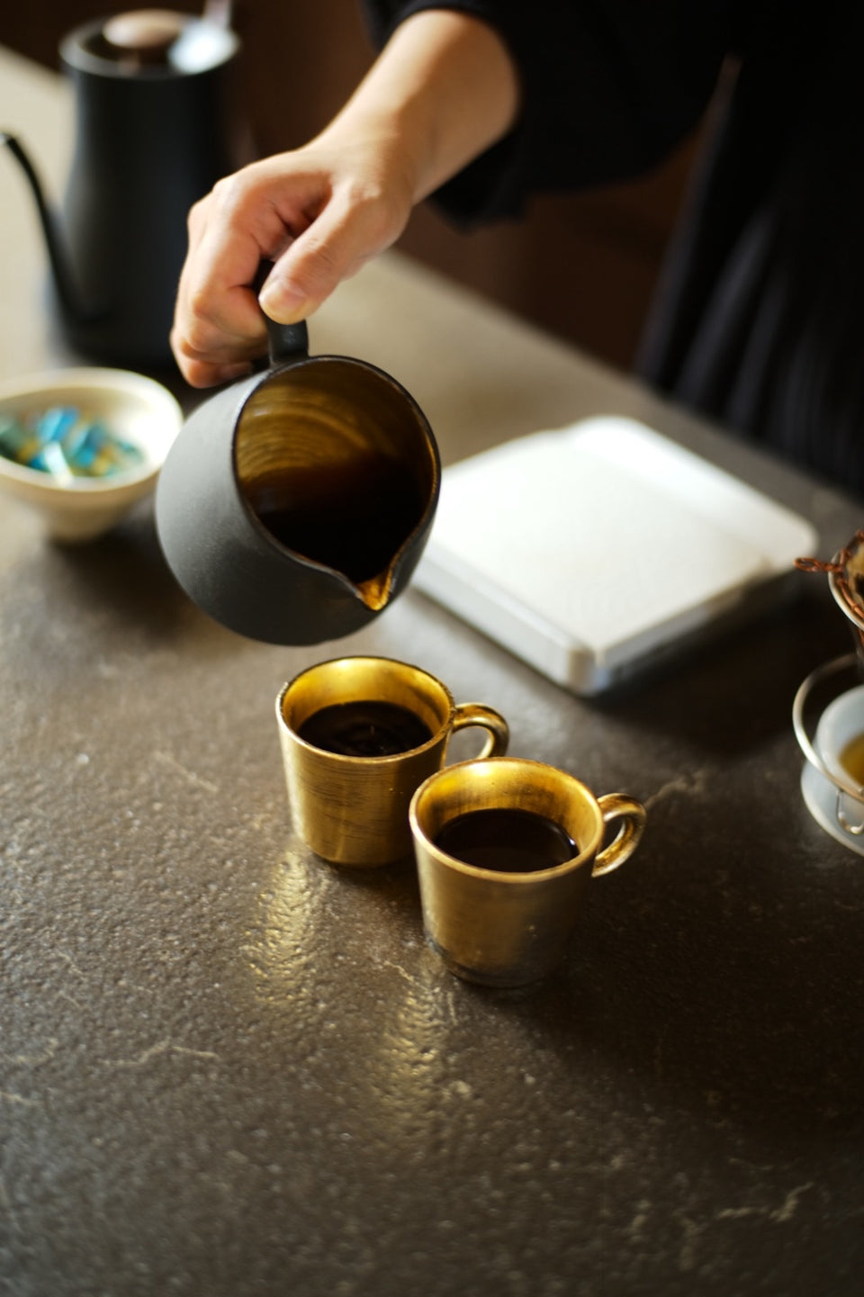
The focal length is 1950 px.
Input: Is the gold ceramic mug located at 499,897's width bigger than 0.05 meters?
Output: Yes.
Input: Please tell me the depth of the kettle lid located at 149,44 as seen from the camera. [metres] Roughly is fine.
Output: ~1.00 meters.
Input: How long is the kettle lid located at 149,44 in metres? Roughly is fine.
Output: ~0.09 meters.
Input: Ranking the gold ceramic mug located at 499,897 and the white tray located at 601,549 by distance from the camera, which comes out farther?
Output: The white tray.
